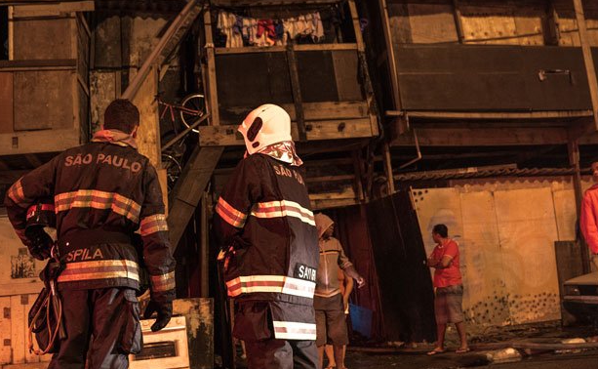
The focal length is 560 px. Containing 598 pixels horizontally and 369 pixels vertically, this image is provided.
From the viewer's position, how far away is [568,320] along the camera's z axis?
10.9m

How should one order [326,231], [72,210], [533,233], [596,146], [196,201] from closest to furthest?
[72,210] → [326,231] → [196,201] → [533,233] → [596,146]

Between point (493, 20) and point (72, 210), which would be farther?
point (493, 20)

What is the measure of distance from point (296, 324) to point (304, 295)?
0.21 meters

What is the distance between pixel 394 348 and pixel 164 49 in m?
6.97

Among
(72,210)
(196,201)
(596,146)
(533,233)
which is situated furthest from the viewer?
(596,146)

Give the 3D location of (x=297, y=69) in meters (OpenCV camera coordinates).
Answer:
(-0.05, -2.14, 10.56)

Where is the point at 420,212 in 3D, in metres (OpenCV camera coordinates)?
(2.31, 0.53, 10.93)

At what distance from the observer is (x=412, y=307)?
31.6 feet

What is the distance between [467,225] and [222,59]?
563 cm

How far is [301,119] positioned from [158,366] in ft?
16.5

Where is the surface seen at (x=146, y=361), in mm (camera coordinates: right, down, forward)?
(-1933, 2245, 7019)

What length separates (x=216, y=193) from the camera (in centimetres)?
1111

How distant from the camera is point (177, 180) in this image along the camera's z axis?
34.3ft

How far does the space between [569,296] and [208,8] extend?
25.9 ft

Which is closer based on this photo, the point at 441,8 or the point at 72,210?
the point at 72,210

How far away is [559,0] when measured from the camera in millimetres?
12865

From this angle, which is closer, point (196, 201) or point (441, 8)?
point (196, 201)

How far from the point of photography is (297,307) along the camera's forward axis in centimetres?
327

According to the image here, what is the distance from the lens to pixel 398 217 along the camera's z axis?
9907mm

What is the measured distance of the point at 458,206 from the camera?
438 inches

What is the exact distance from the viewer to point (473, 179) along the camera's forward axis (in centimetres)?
1133

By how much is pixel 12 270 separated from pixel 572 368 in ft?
27.5
